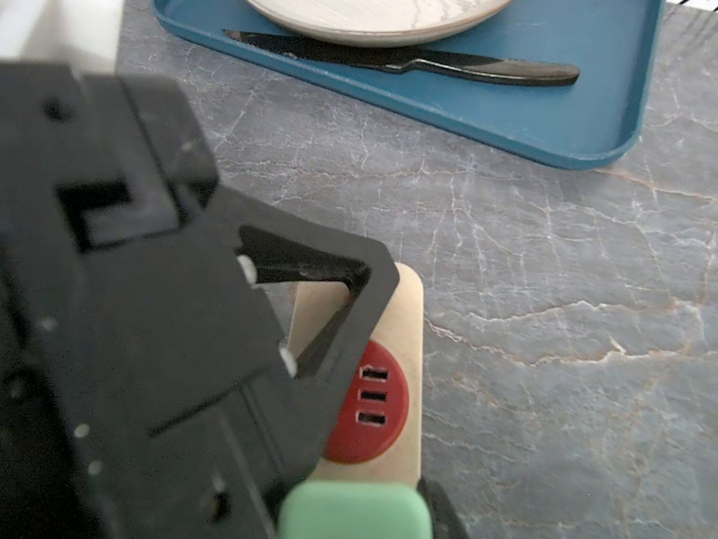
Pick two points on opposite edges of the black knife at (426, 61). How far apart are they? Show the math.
Physical span: about 20.2 cm
Endpoints: (241, 43), (578, 77)
Span in the image = sqrt((578 - 241)^2 + (77 - 43)^2) = 339 px
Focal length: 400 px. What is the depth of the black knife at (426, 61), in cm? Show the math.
Depth = focal length * physical span / span in the image = 400 * 20.2 / 339 = 23.8 cm
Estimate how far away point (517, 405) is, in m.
0.152
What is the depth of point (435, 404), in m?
0.153
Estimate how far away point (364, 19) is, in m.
0.249
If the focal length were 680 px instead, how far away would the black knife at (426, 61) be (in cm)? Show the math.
Depth = focal length * physical span / span in the image = 680 * 20.2 / 339 = 40.5 cm
